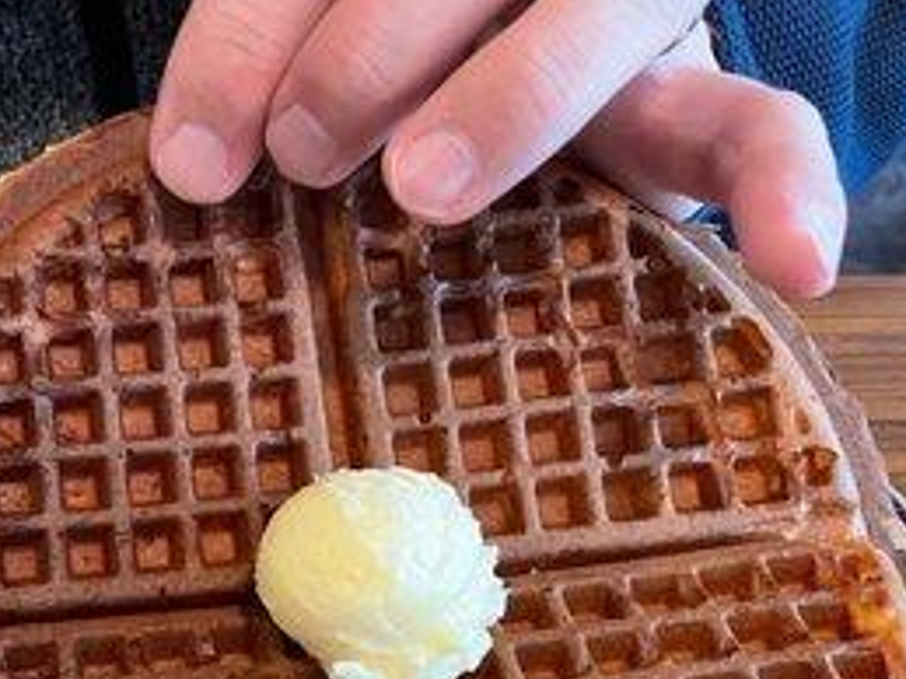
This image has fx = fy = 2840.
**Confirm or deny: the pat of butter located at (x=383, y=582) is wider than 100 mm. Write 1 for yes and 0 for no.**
0

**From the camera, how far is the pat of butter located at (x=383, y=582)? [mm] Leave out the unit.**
438

